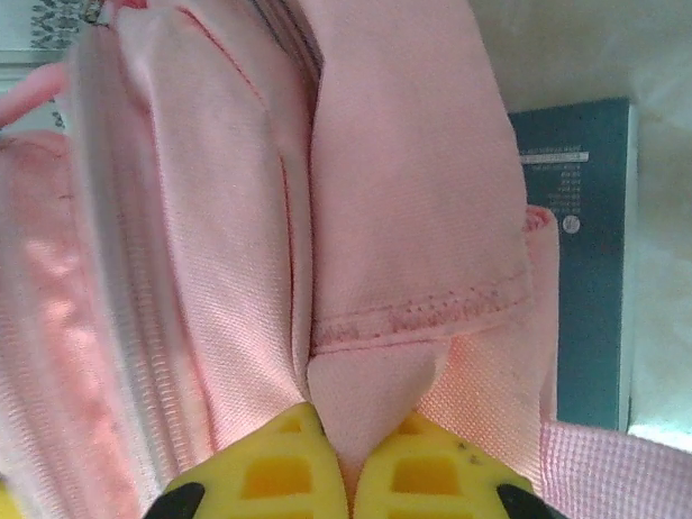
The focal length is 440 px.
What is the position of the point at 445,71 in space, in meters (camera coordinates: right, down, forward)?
(0.020, -0.038, 0.087)

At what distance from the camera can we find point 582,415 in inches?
8.08

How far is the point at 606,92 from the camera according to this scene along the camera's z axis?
0.17 meters

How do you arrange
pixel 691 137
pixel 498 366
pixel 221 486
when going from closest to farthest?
pixel 221 486 → pixel 498 366 → pixel 691 137

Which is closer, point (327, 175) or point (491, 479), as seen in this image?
point (491, 479)

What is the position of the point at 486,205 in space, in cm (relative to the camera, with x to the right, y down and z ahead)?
(2.7, -1.1, 8.4)

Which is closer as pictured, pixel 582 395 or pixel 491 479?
pixel 491 479

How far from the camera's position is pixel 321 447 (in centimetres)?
7.4

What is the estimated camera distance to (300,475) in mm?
71

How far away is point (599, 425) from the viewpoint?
200 mm

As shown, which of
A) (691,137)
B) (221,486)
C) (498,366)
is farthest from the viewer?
(691,137)

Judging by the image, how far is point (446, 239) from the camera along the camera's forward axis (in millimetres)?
84

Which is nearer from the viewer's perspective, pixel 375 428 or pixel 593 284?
pixel 375 428

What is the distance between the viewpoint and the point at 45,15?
0.53m

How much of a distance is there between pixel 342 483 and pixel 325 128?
67mm

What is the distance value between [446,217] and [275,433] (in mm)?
51

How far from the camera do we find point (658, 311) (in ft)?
0.58

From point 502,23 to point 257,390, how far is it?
0.19m

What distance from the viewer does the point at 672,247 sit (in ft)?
0.55

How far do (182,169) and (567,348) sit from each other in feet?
0.61

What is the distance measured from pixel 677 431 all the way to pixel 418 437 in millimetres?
172

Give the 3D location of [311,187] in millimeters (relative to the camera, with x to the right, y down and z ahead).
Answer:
(-8, -16, 97)

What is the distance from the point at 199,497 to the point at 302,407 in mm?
29
